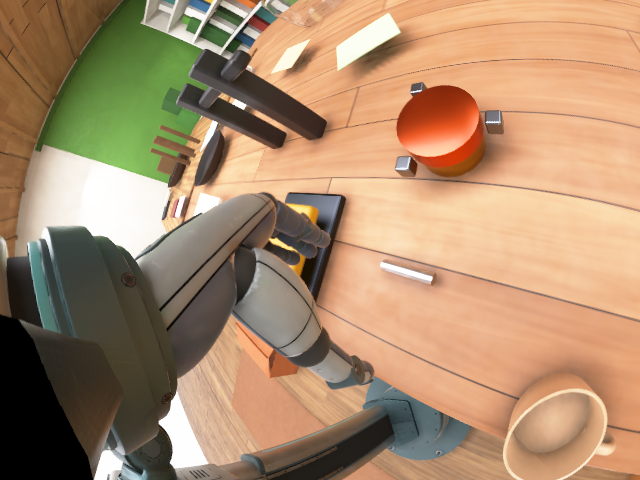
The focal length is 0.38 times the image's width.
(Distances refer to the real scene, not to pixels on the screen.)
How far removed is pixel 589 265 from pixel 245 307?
29.7 cm

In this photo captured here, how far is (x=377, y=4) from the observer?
46.7 cm

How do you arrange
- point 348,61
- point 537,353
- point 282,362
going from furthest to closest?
1. point 282,362
2. point 348,61
3. point 537,353

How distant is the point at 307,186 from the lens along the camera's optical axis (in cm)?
47.9

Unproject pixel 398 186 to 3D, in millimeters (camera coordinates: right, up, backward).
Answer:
(112, 76, -325)

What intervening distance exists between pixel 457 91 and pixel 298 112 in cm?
30.4

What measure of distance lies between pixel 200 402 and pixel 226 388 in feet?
3.77

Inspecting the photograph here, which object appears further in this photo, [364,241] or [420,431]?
[420,431]

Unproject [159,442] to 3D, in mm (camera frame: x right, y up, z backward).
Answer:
(-249, -314, -219)

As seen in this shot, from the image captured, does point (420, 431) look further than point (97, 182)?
No

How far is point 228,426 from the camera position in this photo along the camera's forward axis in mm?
1962

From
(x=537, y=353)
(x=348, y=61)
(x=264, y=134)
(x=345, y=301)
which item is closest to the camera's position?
(x=537, y=353)

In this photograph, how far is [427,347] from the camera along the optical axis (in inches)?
9.61

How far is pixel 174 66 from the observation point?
231.5cm

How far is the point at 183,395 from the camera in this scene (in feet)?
10.69

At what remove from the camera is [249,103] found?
38.6 centimetres

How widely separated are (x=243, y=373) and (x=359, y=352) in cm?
205.5

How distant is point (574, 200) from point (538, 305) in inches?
4.69

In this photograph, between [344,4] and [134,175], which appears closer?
[344,4]

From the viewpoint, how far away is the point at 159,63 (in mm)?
2159

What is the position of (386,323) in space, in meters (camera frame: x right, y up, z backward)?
(0.086, -0.108, -0.292)

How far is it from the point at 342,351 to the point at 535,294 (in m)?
0.22

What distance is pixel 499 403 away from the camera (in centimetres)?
16.2
